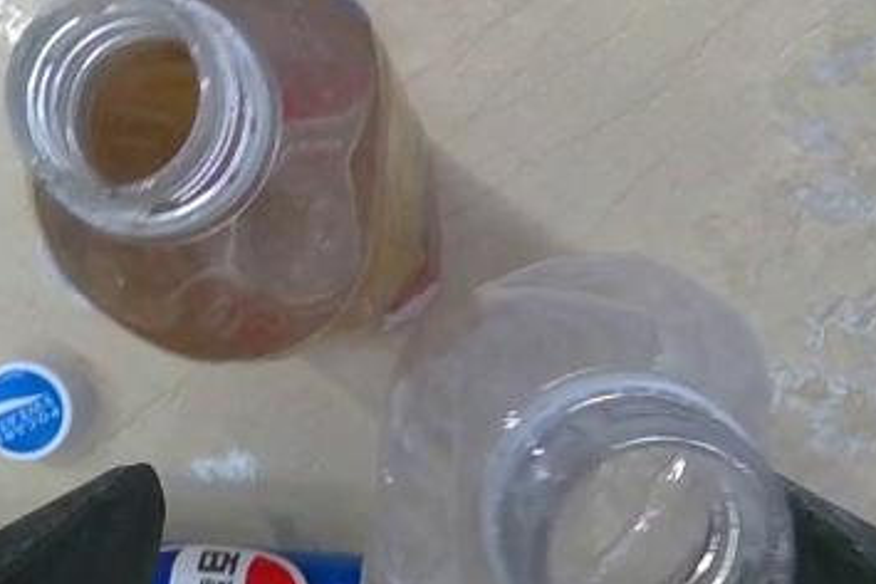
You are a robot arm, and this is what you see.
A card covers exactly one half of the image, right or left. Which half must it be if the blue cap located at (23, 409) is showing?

right

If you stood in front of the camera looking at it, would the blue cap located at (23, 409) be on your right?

yes

